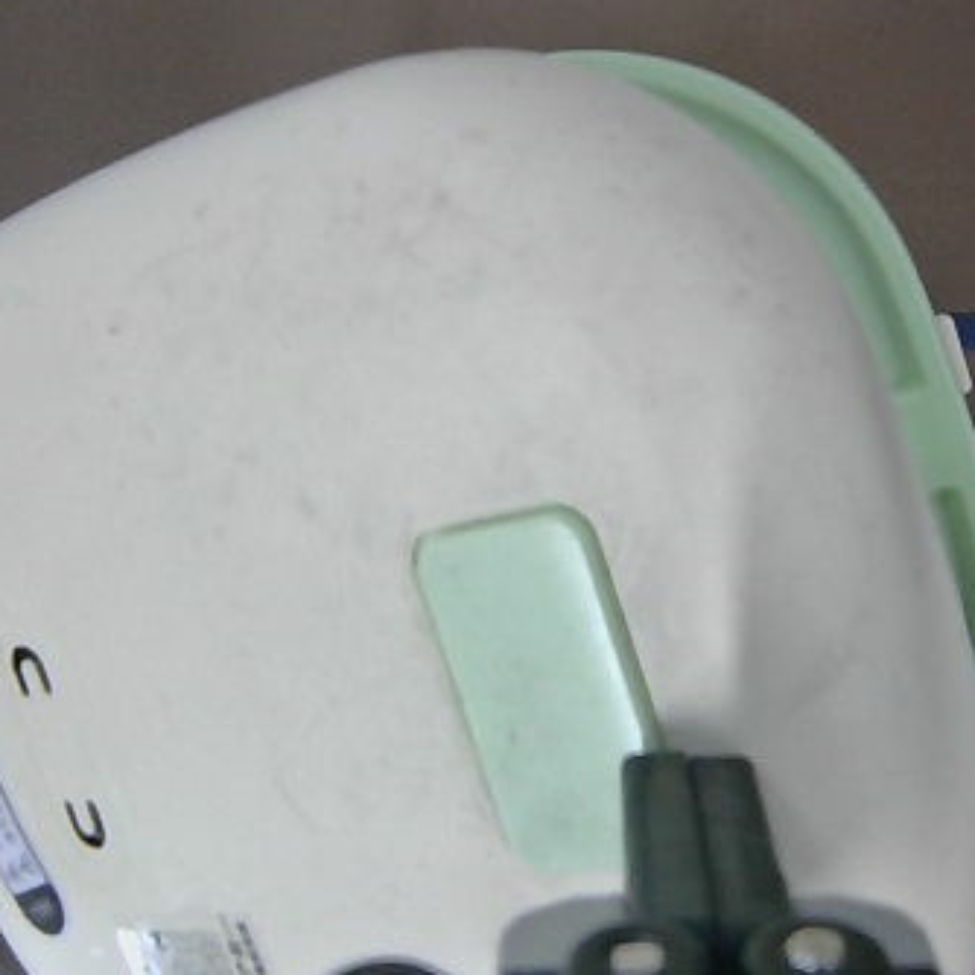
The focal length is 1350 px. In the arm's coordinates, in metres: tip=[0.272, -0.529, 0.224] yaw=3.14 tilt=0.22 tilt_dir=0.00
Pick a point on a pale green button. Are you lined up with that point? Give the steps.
Pale green button: at (541, 675)
Going straight down, the gripper lands at: (806, 479)
Error right in the image ≈ -0.024 m
Error up in the image ≈ 0.012 m (measured in the arm's xy plane; from this camera angle, the point appears below the landing spot)
Image right, in the arm's axes = (cos(yaw), sin(yaw)) = (cos(3.14), sin(3.14)) = (-1.000, 0.002)
Image up, in the arm's axes = (-sin(yaw), cos(yaw)) = (-0.002, -1.000)
Move = error right × image right + error up × image up = -0.024 × (-1.000, 0.002) + 0.012 × (-0.002, -1.000) = (0.024, -0.012) m
Target = tip + move = (0.272, -0.529) + (0.024, -0.012) = (0.296, -0.541) m
Distance to move = √(0.024² + (-0.012)²) = 0.027 m
Lined up (within 0.02 m)? 0.027 ≥ 0.02, so no
